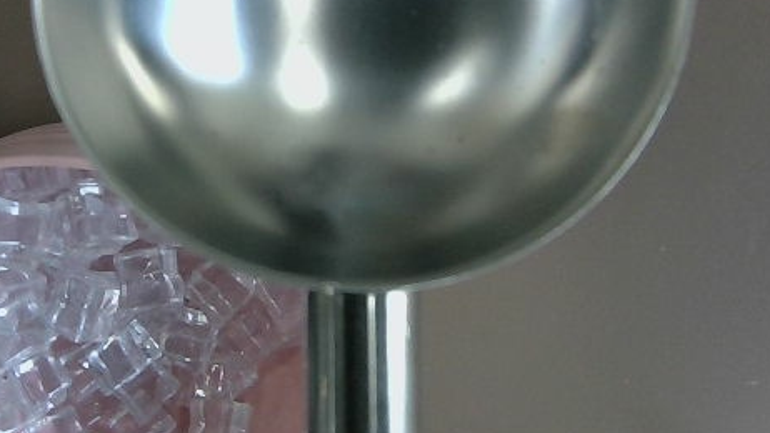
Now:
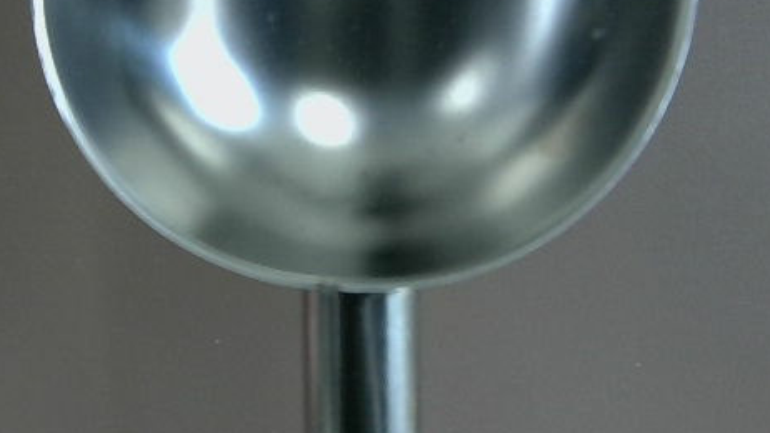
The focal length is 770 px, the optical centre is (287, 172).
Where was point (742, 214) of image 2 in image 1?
out of view
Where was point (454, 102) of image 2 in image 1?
moved
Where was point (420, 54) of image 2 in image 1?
moved
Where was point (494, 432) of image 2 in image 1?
out of view
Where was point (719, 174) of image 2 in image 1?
out of view
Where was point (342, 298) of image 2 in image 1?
on the gripper
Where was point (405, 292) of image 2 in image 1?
on the gripper
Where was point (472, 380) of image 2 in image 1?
out of view
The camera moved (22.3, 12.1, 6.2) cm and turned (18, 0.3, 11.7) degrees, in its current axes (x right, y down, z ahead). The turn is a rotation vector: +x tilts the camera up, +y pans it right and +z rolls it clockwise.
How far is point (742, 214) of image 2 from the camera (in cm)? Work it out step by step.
In image 1: out of view, so can't triangulate
Estimated depth ≈ 26.7 cm
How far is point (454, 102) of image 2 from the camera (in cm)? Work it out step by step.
In image 1: it moved, so can't triangulate
Estimated depth ≈ 13.1 cm
